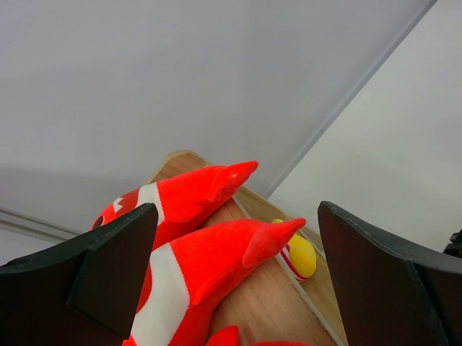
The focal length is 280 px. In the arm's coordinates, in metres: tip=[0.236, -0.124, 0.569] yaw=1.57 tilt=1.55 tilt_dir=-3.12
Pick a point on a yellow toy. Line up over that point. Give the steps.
Yellow toy: at (297, 254)
Going straight down, the gripper lands at: (449, 340)
Offset right in the picture ≈ -0.113 m
Offset up in the picture ≈ 0.093 m
Picture right, in the arm's axes = (cos(yaw), sin(yaw)) = (cos(1.57), sin(1.57)) = (0.001, 1.000)
Picture up, in the arm's axes = (-sin(yaw), cos(yaw)) = (-1.000, 0.001)
Move = offset right × picture right + offset up × picture up = -0.113 × (0.001, 1.000) + 0.093 × (-1.000, 0.001) = (-0.093, -0.113) m
Goal = tip + move = (0.236, -0.124) + (-0.093, -0.113) = (0.143, -0.237) m
Length of the move = √((-0.093)² + (-0.113)²) = 0.146 m
Already lined up (within 0.02 m)? 0.146 ≥ 0.02, so no
